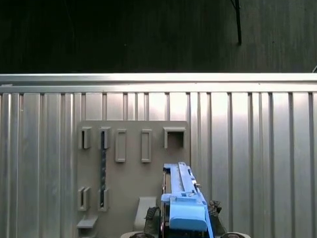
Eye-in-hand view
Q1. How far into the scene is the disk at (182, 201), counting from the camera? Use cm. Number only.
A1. 14.0

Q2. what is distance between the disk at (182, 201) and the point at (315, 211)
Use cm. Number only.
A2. 46.9

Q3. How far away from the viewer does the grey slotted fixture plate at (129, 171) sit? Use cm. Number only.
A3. 48.1

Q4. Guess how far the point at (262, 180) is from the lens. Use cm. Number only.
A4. 48.9

